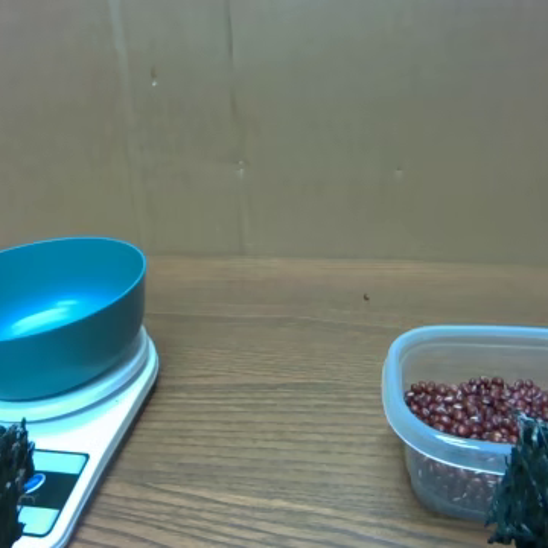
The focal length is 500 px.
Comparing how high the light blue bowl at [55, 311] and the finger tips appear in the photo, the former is higher.
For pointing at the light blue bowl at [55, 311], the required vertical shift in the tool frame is down.
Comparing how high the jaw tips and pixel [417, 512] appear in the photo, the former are higher.
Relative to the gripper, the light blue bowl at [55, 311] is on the left.
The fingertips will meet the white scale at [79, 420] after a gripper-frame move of 13.6 centimetres left, 16.5 centimetres down and 19.6 centimetres forward.
